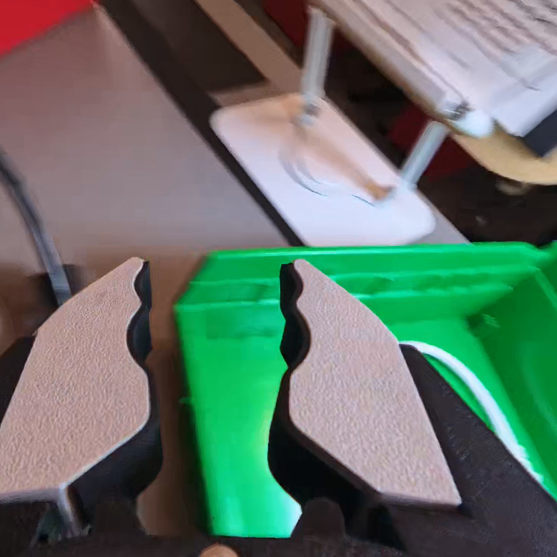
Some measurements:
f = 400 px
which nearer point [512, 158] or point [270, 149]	point [512, 158]
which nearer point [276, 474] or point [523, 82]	point [276, 474]
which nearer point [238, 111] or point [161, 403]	point [161, 403]
